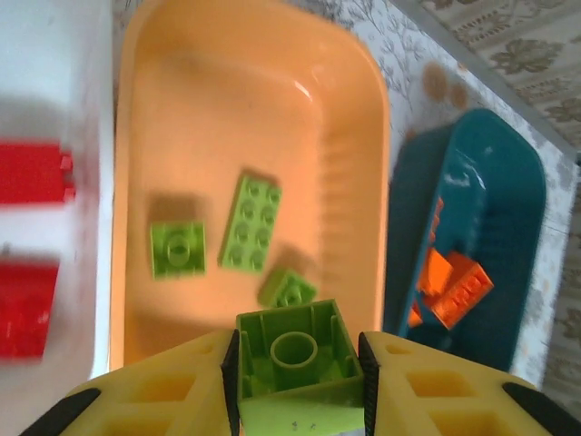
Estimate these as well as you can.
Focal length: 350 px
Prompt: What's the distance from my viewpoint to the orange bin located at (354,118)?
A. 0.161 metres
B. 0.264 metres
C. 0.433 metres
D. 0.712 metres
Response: B. 0.264 metres

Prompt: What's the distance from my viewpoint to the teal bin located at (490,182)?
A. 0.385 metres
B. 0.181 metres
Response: A. 0.385 metres

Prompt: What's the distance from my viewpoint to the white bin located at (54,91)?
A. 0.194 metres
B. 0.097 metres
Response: A. 0.194 metres

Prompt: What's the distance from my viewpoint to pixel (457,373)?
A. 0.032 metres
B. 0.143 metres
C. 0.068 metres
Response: C. 0.068 metres

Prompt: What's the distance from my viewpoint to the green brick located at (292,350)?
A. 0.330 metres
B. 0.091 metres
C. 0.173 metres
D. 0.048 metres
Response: B. 0.091 metres

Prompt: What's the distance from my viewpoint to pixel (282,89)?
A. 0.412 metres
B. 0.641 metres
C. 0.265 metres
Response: C. 0.265 metres

